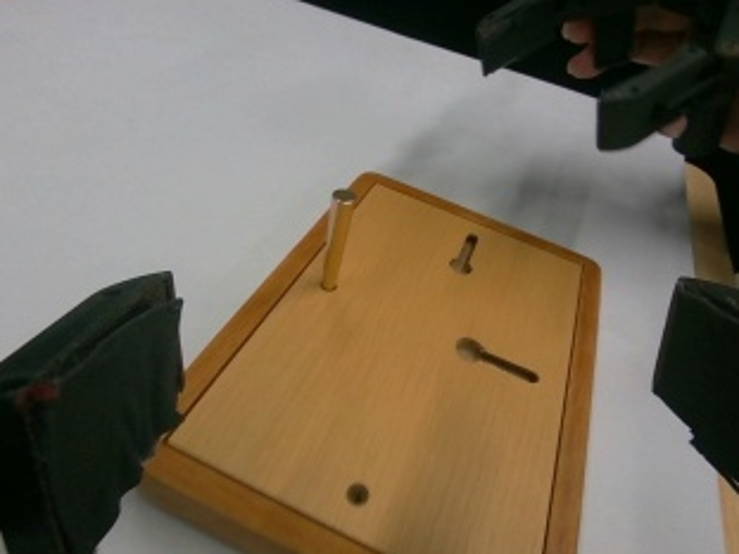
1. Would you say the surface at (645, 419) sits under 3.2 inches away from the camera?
No
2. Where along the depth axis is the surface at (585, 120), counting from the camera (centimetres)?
Roughly 41.5 centimetres from the viewpoint.
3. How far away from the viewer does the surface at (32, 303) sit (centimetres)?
It's roughly 18.8 centimetres from the lens.
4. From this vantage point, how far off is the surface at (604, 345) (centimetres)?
The camera is 22.8 centimetres from the surface at (604, 345).
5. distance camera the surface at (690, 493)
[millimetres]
Somewhere near 181 millimetres.
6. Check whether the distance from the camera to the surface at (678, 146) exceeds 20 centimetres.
Yes
